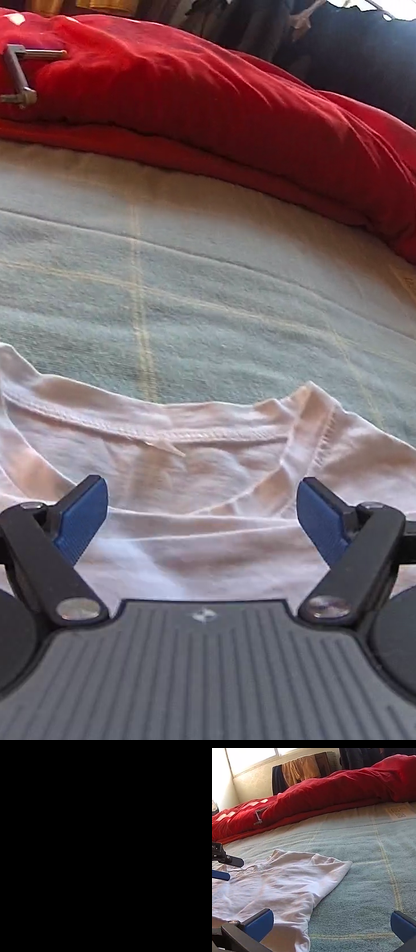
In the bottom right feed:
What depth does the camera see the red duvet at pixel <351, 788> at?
62.7 centimetres.
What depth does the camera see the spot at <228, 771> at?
240.9 centimetres.
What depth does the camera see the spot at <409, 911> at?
17.3 centimetres.
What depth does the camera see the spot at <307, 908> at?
20.1 centimetres.
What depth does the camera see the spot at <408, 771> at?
54.8 centimetres.
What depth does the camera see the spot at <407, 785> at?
55.5 centimetres.
